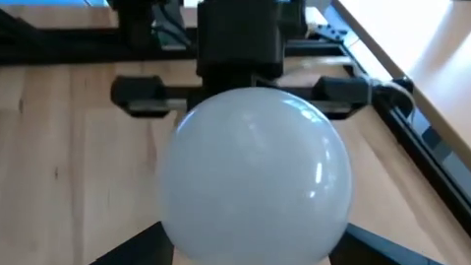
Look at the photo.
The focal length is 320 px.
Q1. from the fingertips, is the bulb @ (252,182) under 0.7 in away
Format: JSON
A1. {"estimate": false}

